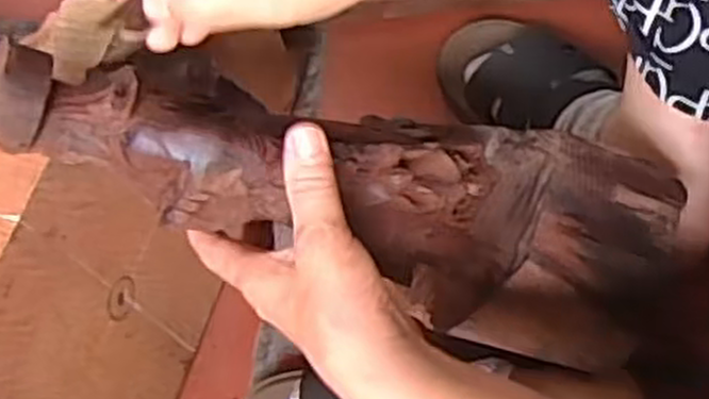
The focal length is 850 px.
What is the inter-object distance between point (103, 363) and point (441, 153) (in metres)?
0.228

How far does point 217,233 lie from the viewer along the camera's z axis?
0.436 m

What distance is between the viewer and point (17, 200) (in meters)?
0.411

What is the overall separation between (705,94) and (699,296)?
17.6cm

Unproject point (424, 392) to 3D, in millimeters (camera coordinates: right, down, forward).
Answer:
(28, 77, 339)

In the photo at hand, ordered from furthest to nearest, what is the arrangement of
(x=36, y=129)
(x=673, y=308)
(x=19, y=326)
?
(x=673, y=308)
(x=19, y=326)
(x=36, y=129)

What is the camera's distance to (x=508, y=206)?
44.9 centimetres

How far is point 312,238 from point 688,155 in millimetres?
246

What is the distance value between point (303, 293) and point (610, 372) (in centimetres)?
20.0

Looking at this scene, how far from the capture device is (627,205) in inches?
17.70

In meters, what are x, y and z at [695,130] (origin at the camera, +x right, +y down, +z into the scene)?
(0.196, -0.040, 0.481)

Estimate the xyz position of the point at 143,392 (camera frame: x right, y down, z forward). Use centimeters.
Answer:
(-13.3, 12.2, 54.3)

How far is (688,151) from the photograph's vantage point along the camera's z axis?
0.487m

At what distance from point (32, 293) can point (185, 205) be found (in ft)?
0.316

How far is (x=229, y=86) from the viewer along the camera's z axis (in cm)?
46.7

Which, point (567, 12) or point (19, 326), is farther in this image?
point (567, 12)

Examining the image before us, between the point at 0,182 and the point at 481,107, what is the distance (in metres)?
0.341

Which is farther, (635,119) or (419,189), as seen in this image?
(635,119)

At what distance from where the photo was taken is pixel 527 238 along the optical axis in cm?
43.4

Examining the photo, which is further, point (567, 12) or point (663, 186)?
point (567, 12)

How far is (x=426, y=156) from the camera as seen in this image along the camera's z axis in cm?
44.7

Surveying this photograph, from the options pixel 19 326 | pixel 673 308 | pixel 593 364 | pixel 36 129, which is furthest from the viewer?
pixel 673 308

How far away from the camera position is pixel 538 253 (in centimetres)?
43.2
